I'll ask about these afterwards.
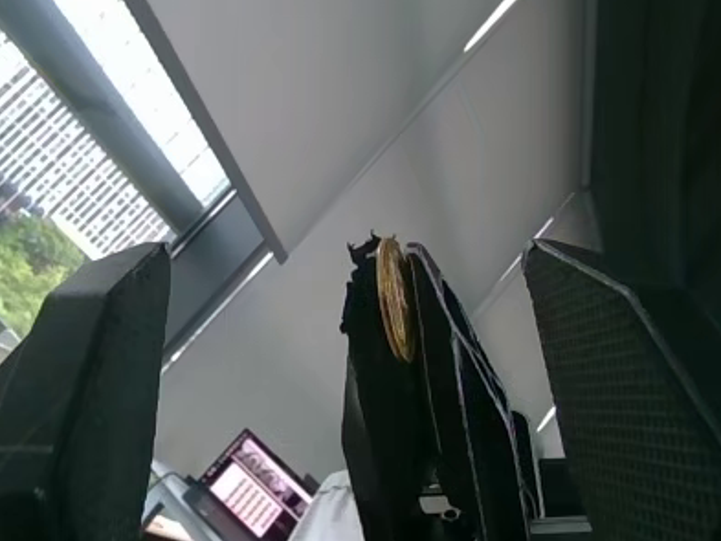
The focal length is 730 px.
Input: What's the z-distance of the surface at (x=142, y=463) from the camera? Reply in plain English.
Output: About 3.3 inches.
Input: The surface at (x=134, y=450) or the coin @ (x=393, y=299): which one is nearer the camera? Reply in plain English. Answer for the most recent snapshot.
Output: It looks like the surface at (x=134, y=450) is nearer.
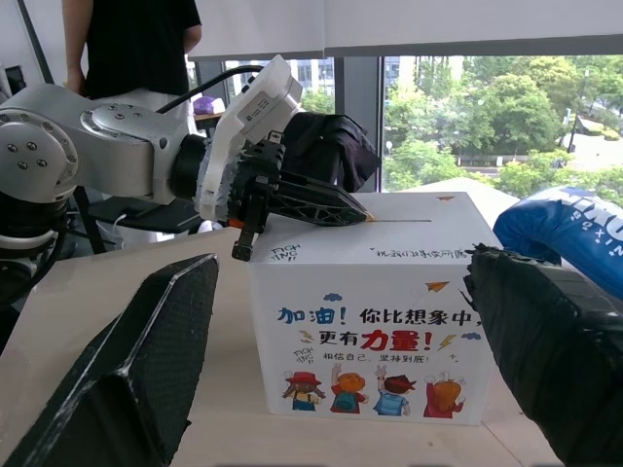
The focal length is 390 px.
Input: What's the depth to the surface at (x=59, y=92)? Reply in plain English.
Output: Roughly 9.8 inches.
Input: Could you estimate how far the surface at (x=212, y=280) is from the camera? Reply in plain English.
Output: Approximately 3.9 inches.
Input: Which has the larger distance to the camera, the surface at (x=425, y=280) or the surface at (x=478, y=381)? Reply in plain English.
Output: The surface at (x=478, y=381), I'd say.
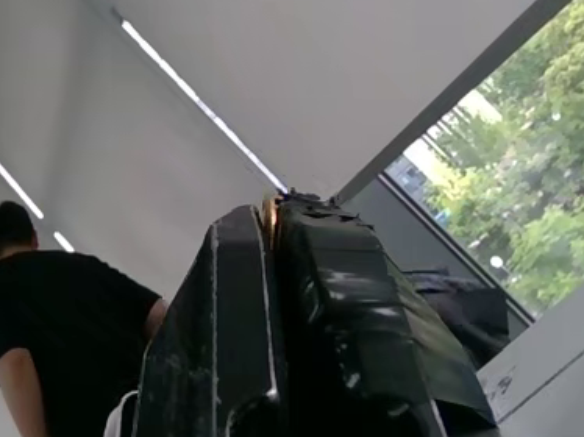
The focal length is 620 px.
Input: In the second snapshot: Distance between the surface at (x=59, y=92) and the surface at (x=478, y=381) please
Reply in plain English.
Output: That's roughly 13.7 inches.
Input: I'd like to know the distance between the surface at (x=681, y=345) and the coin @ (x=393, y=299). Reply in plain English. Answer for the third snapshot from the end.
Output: Just about 3.1 inches.
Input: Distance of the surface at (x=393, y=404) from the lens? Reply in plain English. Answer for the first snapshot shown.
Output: The depth is 5.5 inches.
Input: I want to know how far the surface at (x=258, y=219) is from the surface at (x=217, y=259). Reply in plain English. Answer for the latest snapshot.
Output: Estimated: 0.7 inches.
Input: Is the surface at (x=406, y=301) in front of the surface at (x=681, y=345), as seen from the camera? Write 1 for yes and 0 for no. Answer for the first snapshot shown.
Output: 0
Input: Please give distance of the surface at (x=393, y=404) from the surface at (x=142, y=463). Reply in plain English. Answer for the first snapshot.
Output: Around 2.5 inches.
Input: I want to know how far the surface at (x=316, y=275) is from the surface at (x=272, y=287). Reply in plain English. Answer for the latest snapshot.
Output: 0.2 inches or so.
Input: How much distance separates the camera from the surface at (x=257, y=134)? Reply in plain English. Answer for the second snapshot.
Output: The surface at (x=257, y=134) sits about 9.6 inches away.
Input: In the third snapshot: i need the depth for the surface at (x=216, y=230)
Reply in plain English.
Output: 3.0 inches from the camera.
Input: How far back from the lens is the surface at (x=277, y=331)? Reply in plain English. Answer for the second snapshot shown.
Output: 10.6 inches or so.
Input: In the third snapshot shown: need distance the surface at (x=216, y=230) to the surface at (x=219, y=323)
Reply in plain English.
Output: About 0.7 inches apart.
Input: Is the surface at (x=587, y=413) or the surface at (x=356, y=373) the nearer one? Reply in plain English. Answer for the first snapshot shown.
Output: The surface at (x=587, y=413) is closest.
